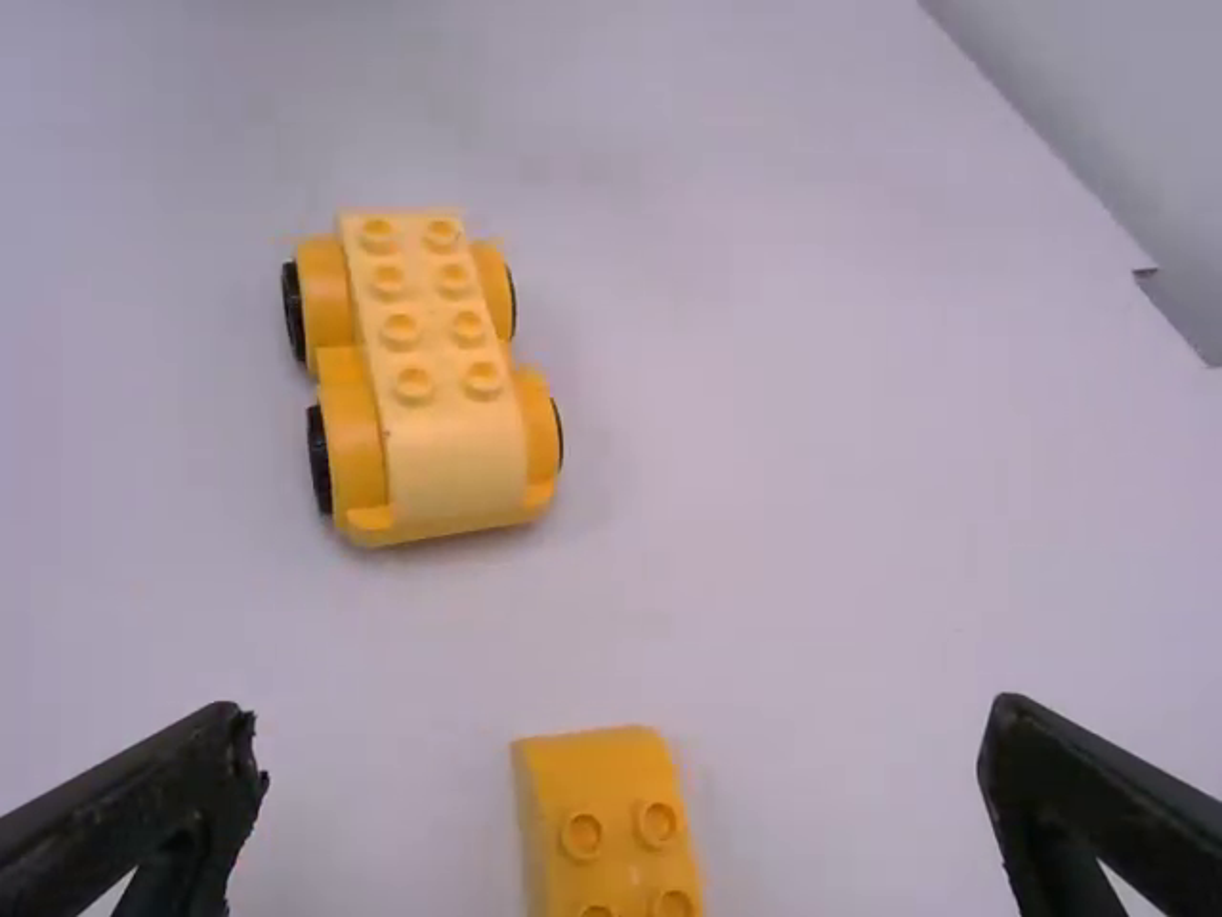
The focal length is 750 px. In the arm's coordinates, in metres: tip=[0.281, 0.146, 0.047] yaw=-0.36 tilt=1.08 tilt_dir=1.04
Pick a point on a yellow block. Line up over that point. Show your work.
Yellow block: pixel (600, 803)
Going straight down, the gripper lands at: (498, 842)
Offset right in the picture: about 0.016 m
Offset up in the picture: about 0.005 m
Picture right, in the arm's axes = (cos(yaw), sin(yaw)) = (cos(-0.36), sin(-0.36)) = (0.936, -0.352)
Picture up, in the arm's axes = (-sin(yaw), cos(yaw)) = (0.352, 0.936)
Move = offset right * picture right + offset up * picture up = 0.016 * (0.936, -0.352) + 0.005 * (0.352, 0.936) = (0.017, -0.001) m
Target = tip + move = (0.281, 0.146) + (0.017, -0.001) = (0.298, 0.145) m
Distance to move = sqrt(0.017^2 + (-0.001)^2) = 0.017 m
Lined up already (within 0.02 m)? 0.017 < 0.02, so yes
